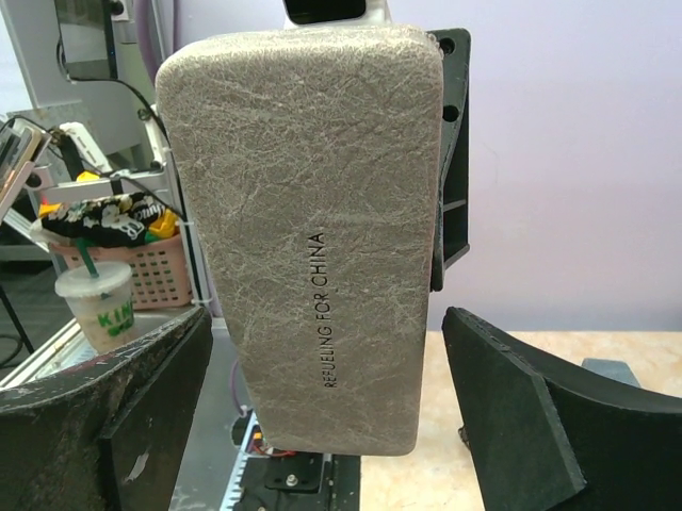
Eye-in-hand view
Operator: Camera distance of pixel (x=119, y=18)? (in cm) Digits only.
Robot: 61.5
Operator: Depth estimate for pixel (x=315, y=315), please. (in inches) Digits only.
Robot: 5.0
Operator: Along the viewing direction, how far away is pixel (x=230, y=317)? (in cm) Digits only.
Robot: 13.2
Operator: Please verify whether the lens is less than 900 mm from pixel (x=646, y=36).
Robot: Yes
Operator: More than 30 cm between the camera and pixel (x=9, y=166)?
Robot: Yes
